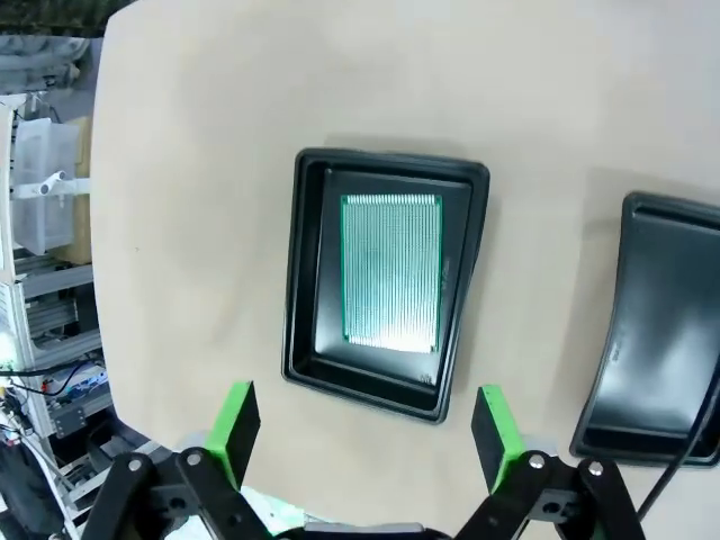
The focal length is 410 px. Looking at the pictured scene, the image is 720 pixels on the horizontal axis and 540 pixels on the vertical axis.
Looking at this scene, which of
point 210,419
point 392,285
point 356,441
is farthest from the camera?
point 210,419

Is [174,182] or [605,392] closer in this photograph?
[605,392]

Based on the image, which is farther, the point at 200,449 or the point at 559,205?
the point at 559,205

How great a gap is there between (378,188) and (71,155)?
155.0cm

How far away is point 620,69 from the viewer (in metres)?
0.212

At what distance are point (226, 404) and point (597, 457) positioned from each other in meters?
0.261

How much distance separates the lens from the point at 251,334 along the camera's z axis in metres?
0.373

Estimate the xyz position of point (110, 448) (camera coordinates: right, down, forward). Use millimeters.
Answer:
(-1581, 1069, 2059)

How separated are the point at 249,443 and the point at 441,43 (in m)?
0.283

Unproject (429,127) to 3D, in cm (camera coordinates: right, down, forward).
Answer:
(5.0, -11.0, 27.5)

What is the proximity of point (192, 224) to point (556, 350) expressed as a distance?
34.6cm

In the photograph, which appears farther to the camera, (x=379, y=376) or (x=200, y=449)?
(x=379, y=376)

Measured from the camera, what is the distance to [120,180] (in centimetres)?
41.4

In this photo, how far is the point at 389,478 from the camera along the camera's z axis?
0.345 metres

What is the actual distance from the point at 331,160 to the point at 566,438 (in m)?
0.282

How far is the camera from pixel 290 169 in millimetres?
324

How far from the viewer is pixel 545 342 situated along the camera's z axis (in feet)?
0.890

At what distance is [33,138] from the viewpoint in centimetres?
112.8

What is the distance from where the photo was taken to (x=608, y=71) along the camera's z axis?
0.216 m

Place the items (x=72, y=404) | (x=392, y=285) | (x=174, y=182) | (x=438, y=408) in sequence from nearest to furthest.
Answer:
(x=438, y=408), (x=392, y=285), (x=174, y=182), (x=72, y=404)

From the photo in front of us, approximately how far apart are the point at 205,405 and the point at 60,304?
1.791 metres

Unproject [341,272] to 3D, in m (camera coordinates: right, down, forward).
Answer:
(-0.015, -0.006, 0.322)

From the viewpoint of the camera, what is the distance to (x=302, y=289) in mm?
316
